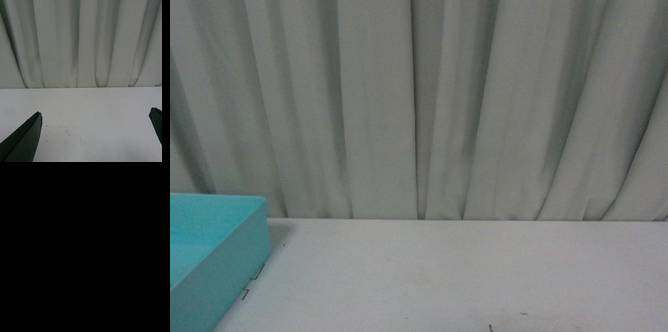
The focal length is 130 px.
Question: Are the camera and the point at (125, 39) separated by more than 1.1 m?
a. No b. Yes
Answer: a

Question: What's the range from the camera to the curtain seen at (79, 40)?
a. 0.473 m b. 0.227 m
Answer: a

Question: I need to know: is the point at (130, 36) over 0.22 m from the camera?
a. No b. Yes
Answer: b

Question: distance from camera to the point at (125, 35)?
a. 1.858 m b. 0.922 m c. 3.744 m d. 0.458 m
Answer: d

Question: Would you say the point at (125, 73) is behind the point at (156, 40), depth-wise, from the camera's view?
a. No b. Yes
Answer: b

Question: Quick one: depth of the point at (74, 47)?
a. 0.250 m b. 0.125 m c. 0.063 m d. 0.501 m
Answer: d

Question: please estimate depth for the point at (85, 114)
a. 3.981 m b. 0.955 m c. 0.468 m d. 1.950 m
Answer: c

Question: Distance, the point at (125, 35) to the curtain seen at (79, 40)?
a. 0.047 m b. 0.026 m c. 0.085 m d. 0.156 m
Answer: d

